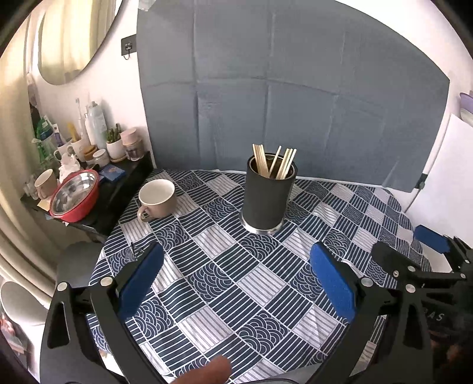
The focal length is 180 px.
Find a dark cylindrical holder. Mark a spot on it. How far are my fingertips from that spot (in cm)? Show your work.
Where the fingertips would meet: pixel (235, 239), depth ≈ 13.1 cm
Dark cylindrical holder: pixel (266, 196), depth ≈ 36.7 cm
Forward = object depth − fingertip depth = 36.7 − 13.1 = 23.6 cm
Right of the fingertips ≈ 6.2 cm
Down from the fingertips ≈ -2.7 cm
Straight-line distance = √(forward² + right² + down²) = √(23.6² + 6.2² + (-2.7)²) = 24.5 cm
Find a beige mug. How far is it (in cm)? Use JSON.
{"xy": [156, 196], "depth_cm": 46.0}
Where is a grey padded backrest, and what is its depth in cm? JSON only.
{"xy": [316, 78], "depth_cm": 38.8}
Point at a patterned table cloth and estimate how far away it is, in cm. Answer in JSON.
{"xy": [237, 294], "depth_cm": 32.0}
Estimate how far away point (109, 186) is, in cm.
44.0
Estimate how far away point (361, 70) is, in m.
0.34
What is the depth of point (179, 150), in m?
0.58
